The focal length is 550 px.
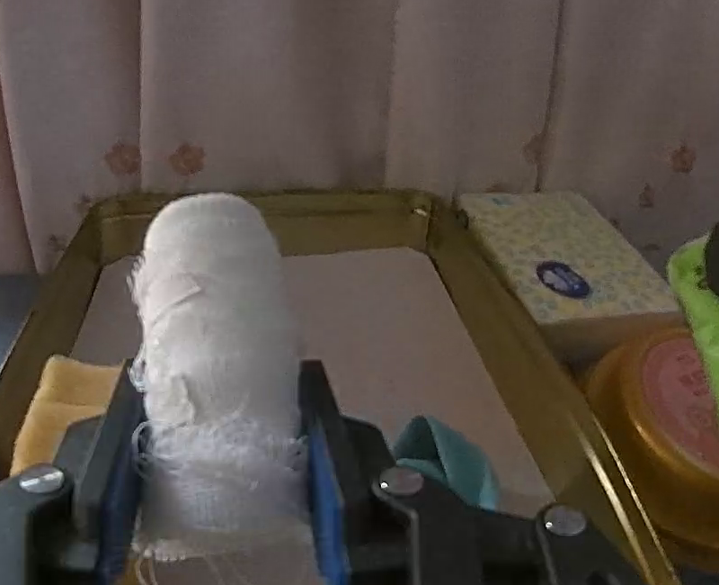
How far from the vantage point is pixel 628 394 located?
17.7 centimetres

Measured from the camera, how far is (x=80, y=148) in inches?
10.08

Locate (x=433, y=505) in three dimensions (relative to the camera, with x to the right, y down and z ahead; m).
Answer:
(0.013, 0.033, 0.081)

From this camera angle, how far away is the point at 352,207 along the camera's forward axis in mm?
312

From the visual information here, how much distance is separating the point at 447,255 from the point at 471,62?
10.5 cm

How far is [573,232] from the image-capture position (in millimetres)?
280

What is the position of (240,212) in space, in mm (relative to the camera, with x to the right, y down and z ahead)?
(-28, -19, 126)

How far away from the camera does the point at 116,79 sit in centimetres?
24.0

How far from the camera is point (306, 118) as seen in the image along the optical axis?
0.276 m

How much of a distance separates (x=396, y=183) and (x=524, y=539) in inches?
9.97

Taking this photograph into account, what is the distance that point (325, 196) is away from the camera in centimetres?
30.6

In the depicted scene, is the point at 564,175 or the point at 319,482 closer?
the point at 319,482

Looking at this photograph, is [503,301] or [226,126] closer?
[503,301]

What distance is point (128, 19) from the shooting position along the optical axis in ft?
0.728

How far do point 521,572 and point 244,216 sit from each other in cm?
9.6

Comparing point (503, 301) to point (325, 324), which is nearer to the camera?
point (503, 301)

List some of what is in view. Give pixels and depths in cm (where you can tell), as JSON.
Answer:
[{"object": "gold-rimmed tray", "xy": [500, 326], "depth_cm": 24.1}, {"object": "white gauze roll", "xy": [217, 335], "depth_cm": 10.5}, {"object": "yellow sponge", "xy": [64, 407]}, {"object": "teal cloth", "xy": [446, 456], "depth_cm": 17.3}, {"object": "patterned tissue box", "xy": [563, 272], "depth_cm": 24.6}]

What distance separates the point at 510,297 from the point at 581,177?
138mm
